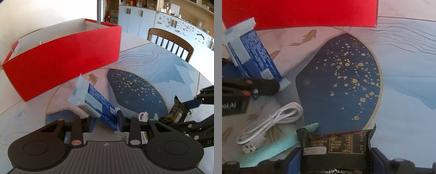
**Which one's nearer, the point at <418, 158> or the point at <358, 171>?**
the point at <358, 171>

**Which one's nearer, the dark snack packet near <336, 152> or the point at <239, 144>?**
the dark snack packet near <336, 152>

**Which one's nearer, the point at <287, 70> or the point at <307, 126>?**
the point at <307, 126>

**Which one's nearer, the point at <420, 72> or the point at <307, 35>?**
the point at <420, 72>

**Between the point at <307, 126> and the dark snack packet near <336, 152>, what's the distance (centimetres)?**
approximately 6.4 cm

**distance the point at <239, 144> and the point at <420, 72>
Answer in centimetres.**
approximately 22.5 cm

**Find the distance between the point at <358, 171> and the point at <287, 70>. Answer in centimetres.**
approximately 16.5 cm

